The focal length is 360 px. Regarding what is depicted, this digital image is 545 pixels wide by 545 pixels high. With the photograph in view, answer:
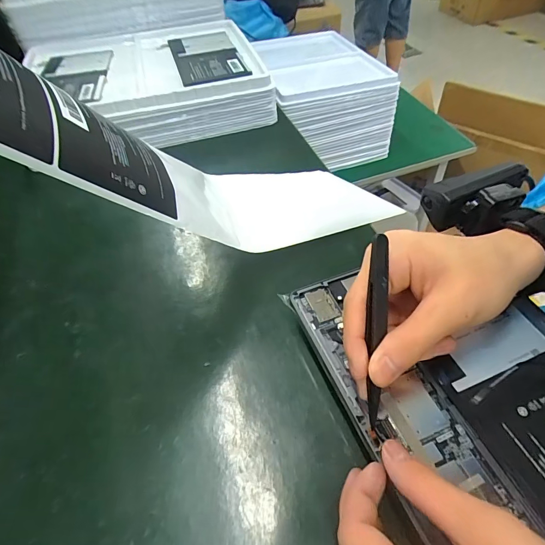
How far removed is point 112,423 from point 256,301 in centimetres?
14.3

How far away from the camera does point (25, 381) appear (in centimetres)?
28.4

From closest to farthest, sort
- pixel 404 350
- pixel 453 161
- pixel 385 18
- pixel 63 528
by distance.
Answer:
pixel 404 350 < pixel 63 528 < pixel 453 161 < pixel 385 18

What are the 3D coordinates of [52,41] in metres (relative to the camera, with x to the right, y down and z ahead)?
(-0.340, -0.356, 0.562)

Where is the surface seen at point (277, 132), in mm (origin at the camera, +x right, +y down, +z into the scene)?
(6, -195, 507)

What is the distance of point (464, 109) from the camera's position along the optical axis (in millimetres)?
1074

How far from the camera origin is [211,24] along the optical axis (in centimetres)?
59.0

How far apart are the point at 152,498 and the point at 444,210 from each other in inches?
11.02

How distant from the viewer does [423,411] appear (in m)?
0.231

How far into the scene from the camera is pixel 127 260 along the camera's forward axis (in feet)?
1.156

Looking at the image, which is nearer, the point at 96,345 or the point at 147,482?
the point at 147,482

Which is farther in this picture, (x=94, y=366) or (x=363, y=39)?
(x=363, y=39)

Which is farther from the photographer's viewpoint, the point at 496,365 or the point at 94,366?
the point at 94,366

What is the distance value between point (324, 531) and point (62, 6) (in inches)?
28.64

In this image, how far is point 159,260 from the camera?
35.1 cm

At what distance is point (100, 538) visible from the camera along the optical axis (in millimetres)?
219

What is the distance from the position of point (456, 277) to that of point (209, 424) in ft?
0.619

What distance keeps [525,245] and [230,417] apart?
0.742 ft

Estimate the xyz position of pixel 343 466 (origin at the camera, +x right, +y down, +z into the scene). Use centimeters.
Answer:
(4.6, 12.7, 23.8)

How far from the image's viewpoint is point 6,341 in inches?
12.04

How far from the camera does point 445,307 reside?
20.5 cm

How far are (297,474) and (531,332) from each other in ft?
0.635

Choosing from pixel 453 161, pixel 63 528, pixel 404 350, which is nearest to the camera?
pixel 404 350
